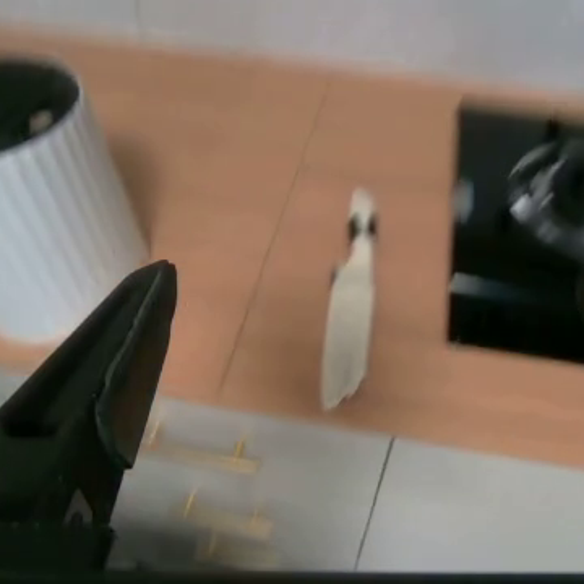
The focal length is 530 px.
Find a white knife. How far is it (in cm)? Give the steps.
Pixel: (349, 322)
Endpoints: (329, 297), (373, 303)
Span in the image = sqrt((373 - 329)^2 + (303 - 297)^2) = 44 px
Physical span ≈ 4.2 cm
Distance = focal length * physical span / span in the image = 530 * 4.2 / 44 = 50.6 cm
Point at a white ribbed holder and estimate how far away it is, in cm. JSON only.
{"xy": [21, 210], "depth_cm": 36.9}
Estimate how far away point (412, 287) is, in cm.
54.1
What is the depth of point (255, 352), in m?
0.486
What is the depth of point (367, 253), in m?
0.544
